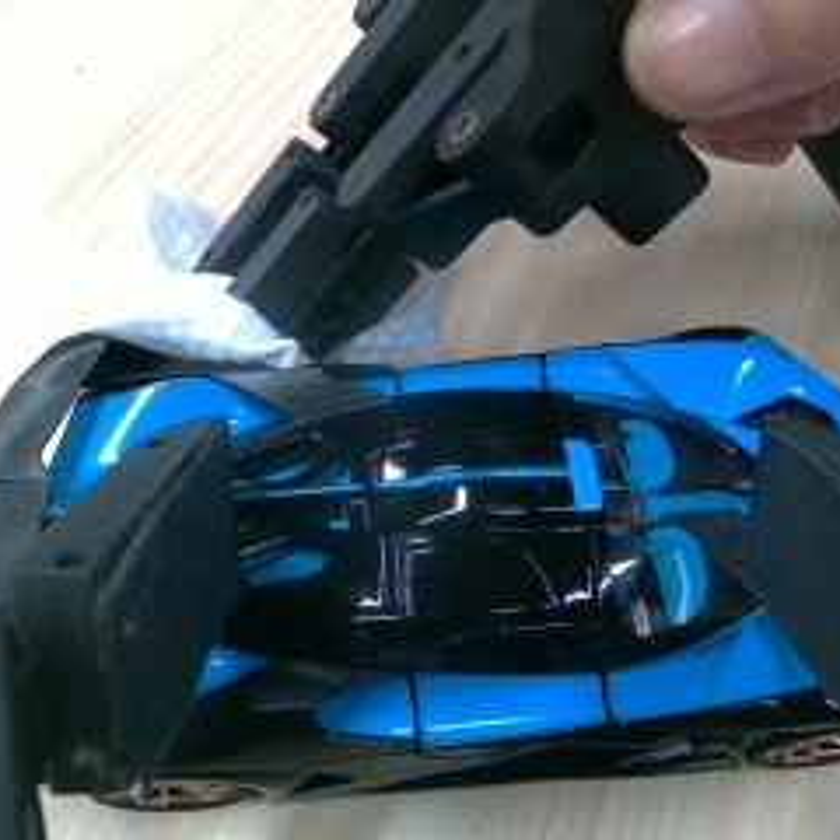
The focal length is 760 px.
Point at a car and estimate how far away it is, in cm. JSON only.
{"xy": [498, 624], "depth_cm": 9.9}
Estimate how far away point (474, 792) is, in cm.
11.2
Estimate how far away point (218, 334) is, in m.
0.11
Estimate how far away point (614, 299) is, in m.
0.17
